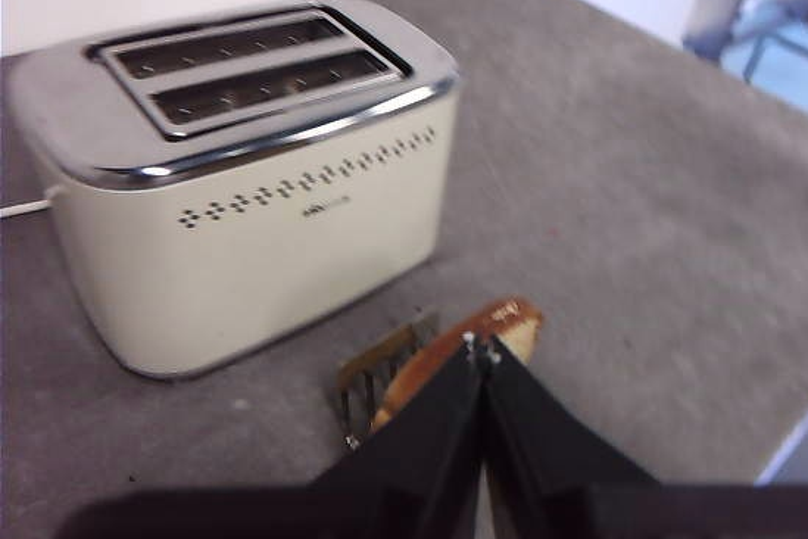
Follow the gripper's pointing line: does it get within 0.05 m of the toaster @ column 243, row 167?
No.

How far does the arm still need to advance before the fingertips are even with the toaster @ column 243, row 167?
The toaster @ column 243, row 167 is 0.235 m ahead.

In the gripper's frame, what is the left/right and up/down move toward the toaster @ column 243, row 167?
Go 0.126 m left and 0.024 m down.

